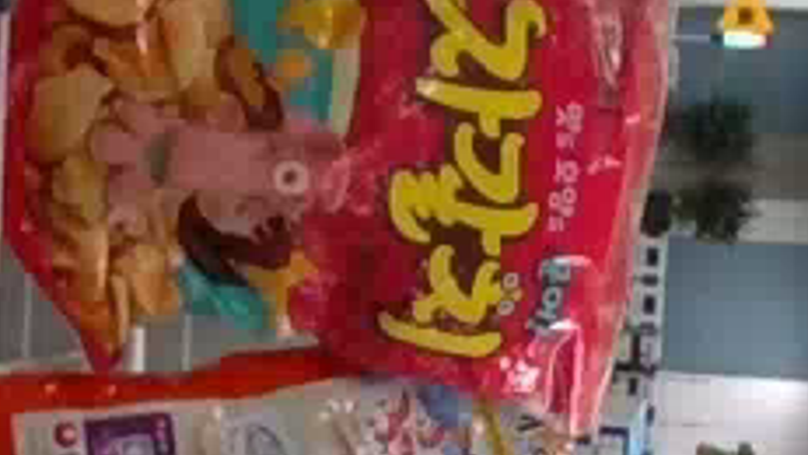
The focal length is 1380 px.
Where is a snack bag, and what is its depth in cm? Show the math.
Pixel: (383, 148)
Edges: (6, 100), (643, 193)
Span in pixels = sqrt((643 - 6)**2 + (193 - 100)**2) = 644 px
Physical span ~ 21.0 cm
Distance = focal length * physical span / span in pixels = 1380 * 21.0 / 644 = 45.0 cm
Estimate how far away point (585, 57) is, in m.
0.461
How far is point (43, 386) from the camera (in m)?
0.440
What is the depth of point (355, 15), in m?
0.433
